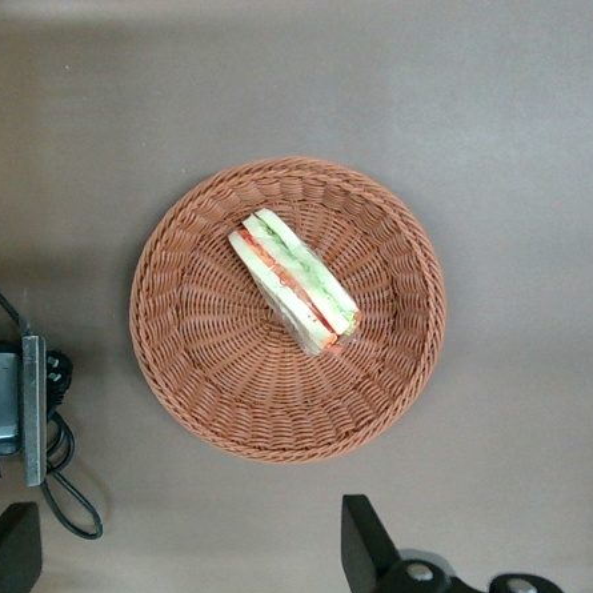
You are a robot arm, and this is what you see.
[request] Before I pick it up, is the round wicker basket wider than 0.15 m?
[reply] yes
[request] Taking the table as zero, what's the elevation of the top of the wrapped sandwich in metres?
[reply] It reaches 0.132 m.
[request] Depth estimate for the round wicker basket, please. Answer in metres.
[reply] 0.526 m from the camera.
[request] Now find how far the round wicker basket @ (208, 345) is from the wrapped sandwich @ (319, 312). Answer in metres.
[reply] That's roughly 0.156 m.
